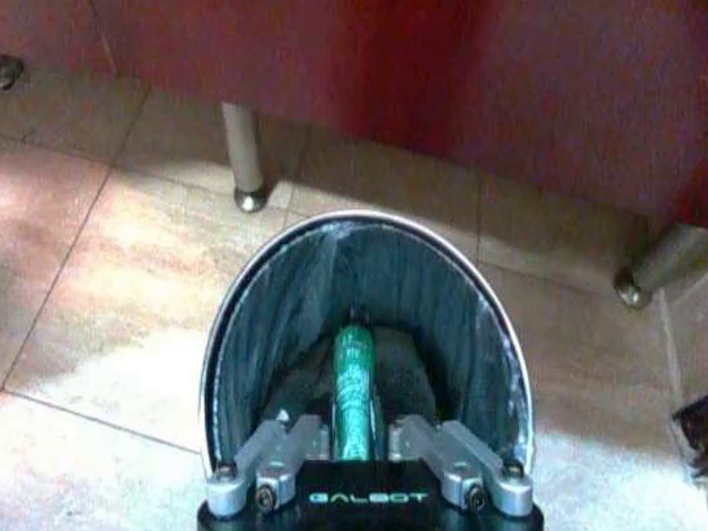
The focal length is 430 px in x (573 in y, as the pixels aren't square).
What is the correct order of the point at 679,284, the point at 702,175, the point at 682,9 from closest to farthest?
the point at 682,9 → the point at 702,175 → the point at 679,284

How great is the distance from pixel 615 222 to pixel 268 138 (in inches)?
23.38

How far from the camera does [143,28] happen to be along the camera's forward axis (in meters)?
0.46

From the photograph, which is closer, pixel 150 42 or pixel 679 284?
pixel 150 42

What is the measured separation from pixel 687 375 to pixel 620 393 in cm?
8.4

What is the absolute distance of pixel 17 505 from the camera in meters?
0.48

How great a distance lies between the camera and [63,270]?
0.62 metres

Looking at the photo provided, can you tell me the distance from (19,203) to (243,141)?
1.267 ft

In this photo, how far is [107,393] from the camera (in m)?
0.55

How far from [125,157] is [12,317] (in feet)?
0.83

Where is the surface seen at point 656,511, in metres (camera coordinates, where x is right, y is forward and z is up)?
(0.378, 0.550, -0.232)

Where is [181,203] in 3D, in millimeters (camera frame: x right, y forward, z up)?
(-280, 682, 76)

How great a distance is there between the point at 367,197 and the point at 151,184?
357 mm

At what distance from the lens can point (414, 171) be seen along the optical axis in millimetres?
743

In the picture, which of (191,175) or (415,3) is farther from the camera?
(191,175)

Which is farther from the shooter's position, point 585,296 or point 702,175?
point 585,296

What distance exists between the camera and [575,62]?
1.286 feet

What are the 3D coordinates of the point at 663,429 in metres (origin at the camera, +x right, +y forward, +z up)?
(0.418, 0.594, -0.166)

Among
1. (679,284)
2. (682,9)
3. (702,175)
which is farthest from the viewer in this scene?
(679,284)

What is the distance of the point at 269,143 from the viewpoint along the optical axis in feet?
2.42

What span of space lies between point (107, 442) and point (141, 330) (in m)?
0.12

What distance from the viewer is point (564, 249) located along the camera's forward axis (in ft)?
2.31

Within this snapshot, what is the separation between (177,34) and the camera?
0.46 metres
